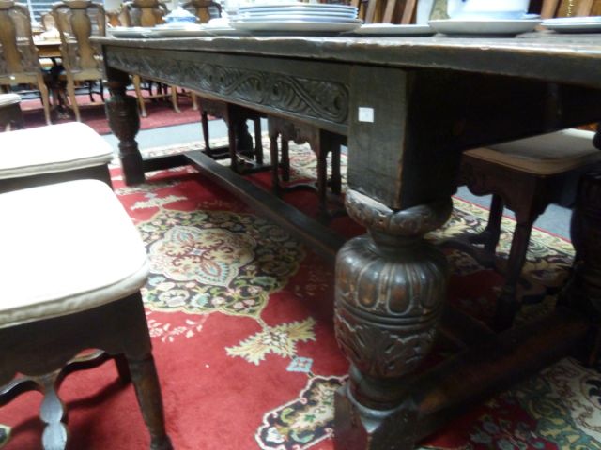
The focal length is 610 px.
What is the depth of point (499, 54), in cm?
105.1
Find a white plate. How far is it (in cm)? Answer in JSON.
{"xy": [296, 26], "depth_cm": 146.9}
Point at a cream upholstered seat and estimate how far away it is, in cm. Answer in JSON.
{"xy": [544, 152], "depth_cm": 178.3}
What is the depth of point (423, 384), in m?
1.566
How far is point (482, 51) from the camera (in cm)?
106.3
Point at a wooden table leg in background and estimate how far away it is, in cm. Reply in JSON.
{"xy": [124, 125], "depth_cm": 331.3}
